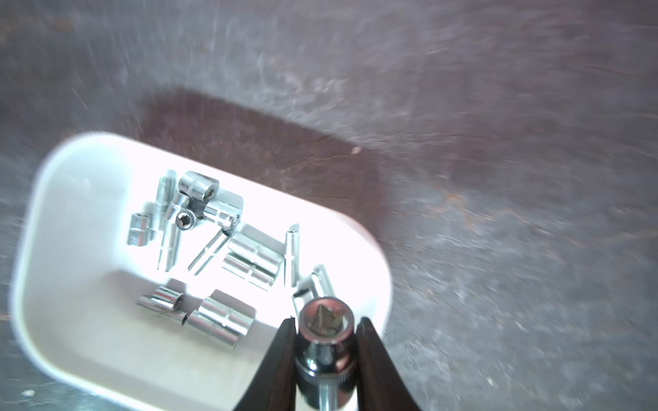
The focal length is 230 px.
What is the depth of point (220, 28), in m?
0.210
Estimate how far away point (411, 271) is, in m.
0.211
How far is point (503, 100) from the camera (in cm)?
20.2
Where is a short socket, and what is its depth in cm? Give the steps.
Pixel: (140, 219)
Edges: (137, 246), (142, 213)
Apparent span = sqrt((142 - 137)**2 + (246 - 213)**2) = 33 px
Physical span ~ 3.0 cm
Depth = focal length * physical span / apparent span = 230 * 3.0 / 33 = 20.9 cm
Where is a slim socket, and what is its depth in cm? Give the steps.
Pixel: (243, 246)
Edges: (231, 239), (279, 266)
Apparent span = sqrt((279 - 231)**2 + (266 - 239)**2) = 55 px
Physical span ~ 4.8 cm
Depth = focal length * physical span / apparent span = 230 * 4.8 / 55 = 20.1 cm
